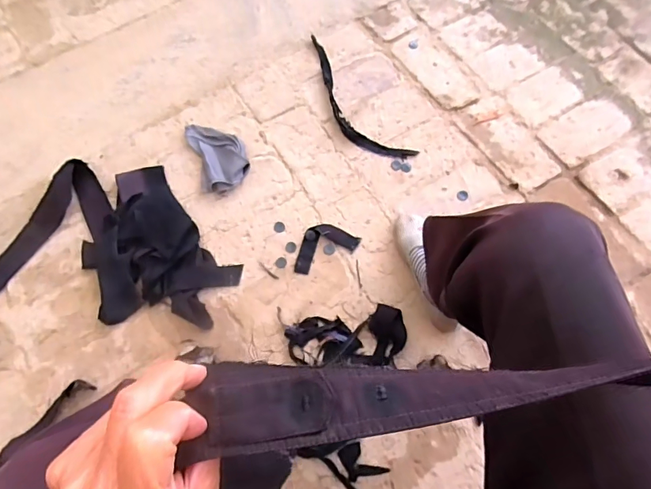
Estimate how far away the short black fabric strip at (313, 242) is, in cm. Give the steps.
Endpoints: (294, 271), (360, 238)
True span ≈ 14.6 cm
Apparent span = √((360 − 294)² + (271 − 238)²) = 74 px
Focal length ≈ 430 px
Distance from the camera = focal length × true span / apparent span = 430 × 14.6 / 74 = 84.8 cm
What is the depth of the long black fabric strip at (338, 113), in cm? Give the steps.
Endpoints: (311, 34), (418, 154)
True span ≈ 36.0 cm
Apparent span = √((418 − 311)² + (154 − 34)²) = 161 px
Distance from the camera = focal length × true span / apparent span = 430 × 36.0 / 161 = 96.1 cm
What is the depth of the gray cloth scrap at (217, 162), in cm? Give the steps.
Endpoints: (195, 124), (222, 193)
True span ≈ 15.8 cm
Apparent span = √((222 − 195)² + (193 − 124)²) = 74 px
Distance from the camera = focal length × true span / apparent span = 430 × 15.8 / 74 = 91.8 cm
